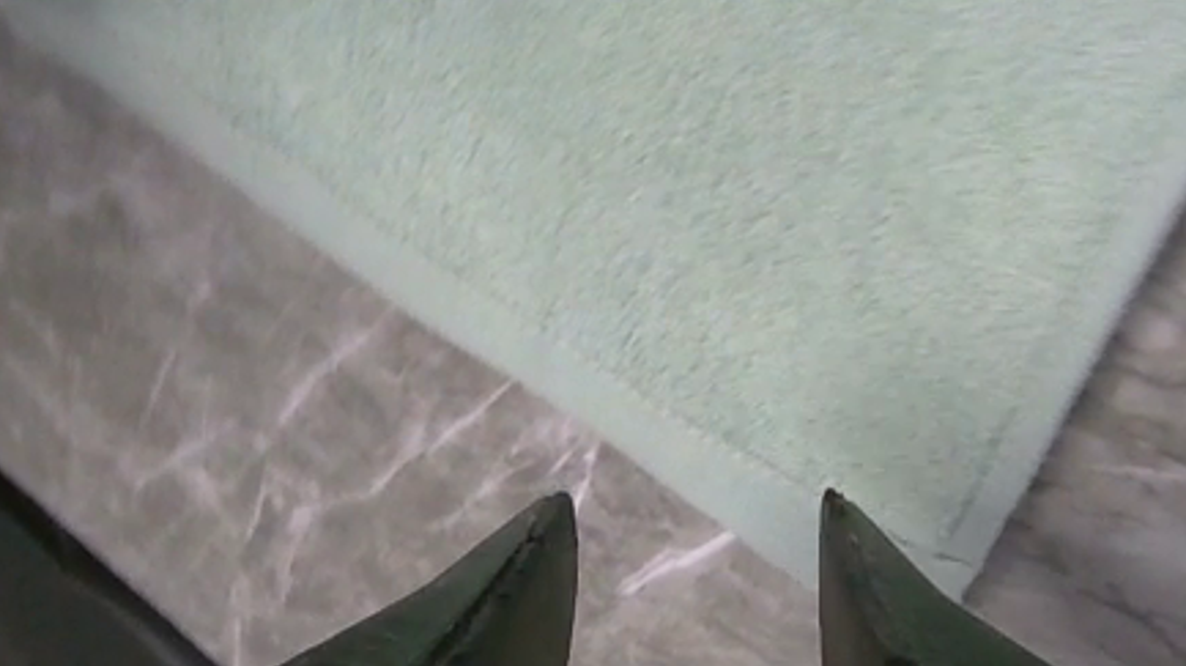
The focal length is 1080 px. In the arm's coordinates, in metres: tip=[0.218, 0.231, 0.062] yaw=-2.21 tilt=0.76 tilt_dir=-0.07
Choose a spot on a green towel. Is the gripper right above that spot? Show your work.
Green towel: pixel (773, 89)
Going straight down, the gripper lands at: (832, 430)
Gap right in the picture ≈ -0.011 m
Gap up in the picture ≈ 0.059 m
Picture right, in the arm's axes = (cos(yaw), sin(yaw)) = (cos(-2.21), sin(-2.21)) = (-0.597, -0.803)
Picture up, in the arm's axes = (-sin(yaw), cos(yaw)) = (0.803, -0.597)
Move = gap right · picture right + gap up · picture up = -0.011 · (-0.597, -0.803) + 0.059 · (0.803, -0.597) = (0.054, -0.026) m
Target = tip + move = (0.218, 0.231) + (0.054, -0.026) = (0.272, 0.205) m
Distance to move = √(0.054² + (-0.026)²) = 0.060 m
Lined up (within 0.02 m)? 0.060 ≥ 0.02, so no
